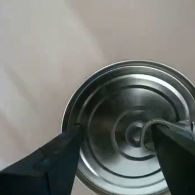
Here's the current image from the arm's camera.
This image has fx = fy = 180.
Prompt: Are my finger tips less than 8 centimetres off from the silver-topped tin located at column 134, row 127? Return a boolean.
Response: True

